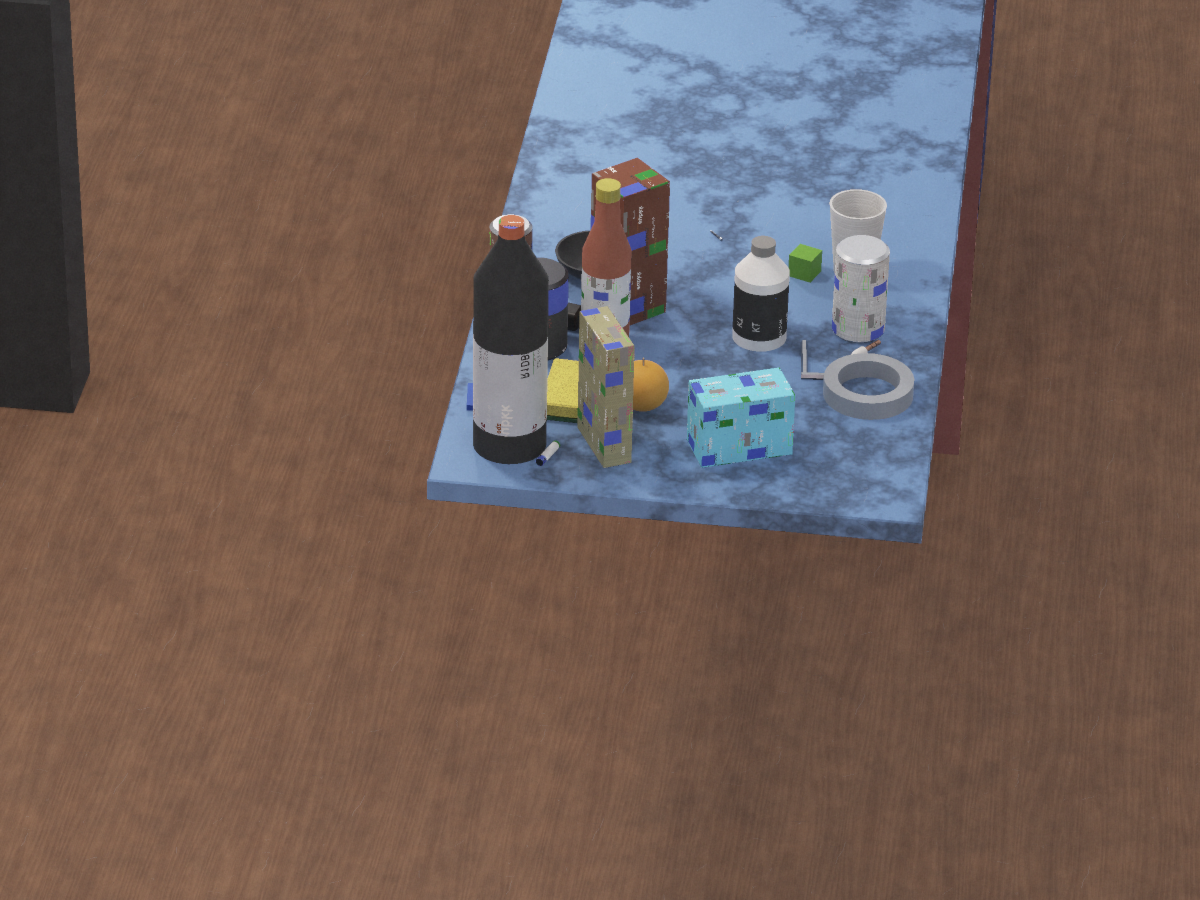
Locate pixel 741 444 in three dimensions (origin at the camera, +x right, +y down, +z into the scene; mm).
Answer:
(168, -7, 5286)

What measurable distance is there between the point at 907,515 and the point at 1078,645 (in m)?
1.324

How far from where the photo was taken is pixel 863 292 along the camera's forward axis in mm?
5472

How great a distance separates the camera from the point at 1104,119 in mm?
7734

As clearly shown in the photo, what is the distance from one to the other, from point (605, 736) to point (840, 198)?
40.63 inches

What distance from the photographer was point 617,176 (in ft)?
17.933

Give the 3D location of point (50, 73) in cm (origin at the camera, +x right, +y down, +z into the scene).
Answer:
(-81.2, -55.7, 657.9)

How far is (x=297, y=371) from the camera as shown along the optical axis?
7036 millimetres

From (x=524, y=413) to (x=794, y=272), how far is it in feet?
1.778

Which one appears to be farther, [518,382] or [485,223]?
[485,223]

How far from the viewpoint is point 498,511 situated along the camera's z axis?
673.1 centimetres

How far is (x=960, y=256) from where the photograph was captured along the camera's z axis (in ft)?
21.903

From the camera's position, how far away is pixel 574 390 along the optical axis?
5377 mm

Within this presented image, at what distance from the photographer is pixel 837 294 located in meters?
5.495

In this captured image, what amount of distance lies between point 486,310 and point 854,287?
53.4 cm

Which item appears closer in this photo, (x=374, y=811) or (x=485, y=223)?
(x=374, y=811)

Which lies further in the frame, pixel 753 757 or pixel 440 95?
pixel 440 95
